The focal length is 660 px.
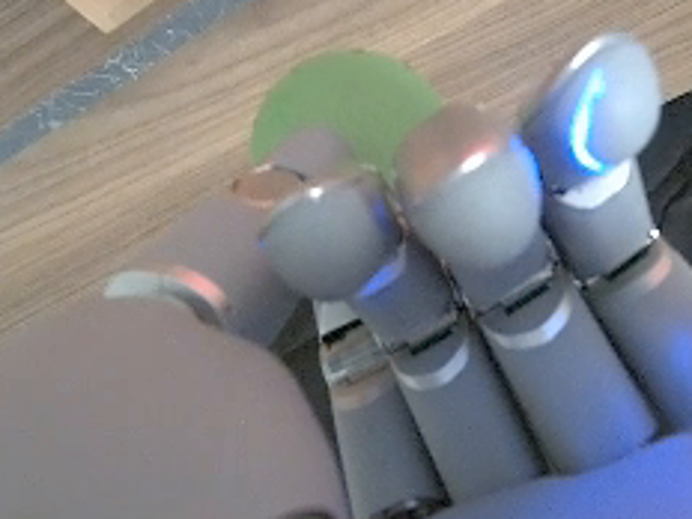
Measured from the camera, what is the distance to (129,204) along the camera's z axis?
49.2 cm

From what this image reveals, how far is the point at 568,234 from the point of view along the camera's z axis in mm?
92

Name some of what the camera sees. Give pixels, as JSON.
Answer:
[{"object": "small green coin", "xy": [341, 111]}]

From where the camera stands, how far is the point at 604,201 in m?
0.088

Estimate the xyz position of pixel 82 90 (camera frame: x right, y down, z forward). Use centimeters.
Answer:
(-14.6, -8.6, 40.7)

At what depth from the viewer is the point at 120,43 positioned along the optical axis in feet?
1.270

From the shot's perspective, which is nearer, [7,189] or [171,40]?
[171,40]

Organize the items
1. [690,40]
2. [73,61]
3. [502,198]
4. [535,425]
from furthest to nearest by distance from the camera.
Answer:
[690,40] > [73,61] > [535,425] > [502,198]

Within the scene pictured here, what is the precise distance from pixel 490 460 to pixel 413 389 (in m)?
0.016

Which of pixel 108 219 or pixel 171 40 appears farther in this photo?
pixel 108 219

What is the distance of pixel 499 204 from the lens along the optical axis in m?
0.074

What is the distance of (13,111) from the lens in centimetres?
41.1

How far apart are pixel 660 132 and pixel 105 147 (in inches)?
15.86

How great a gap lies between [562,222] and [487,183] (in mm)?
24

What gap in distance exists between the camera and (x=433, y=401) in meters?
0.101

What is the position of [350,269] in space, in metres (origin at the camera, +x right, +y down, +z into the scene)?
(0.001, 0.001, 0.083)

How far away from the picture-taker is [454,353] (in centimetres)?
10.1

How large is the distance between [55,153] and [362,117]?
366mm
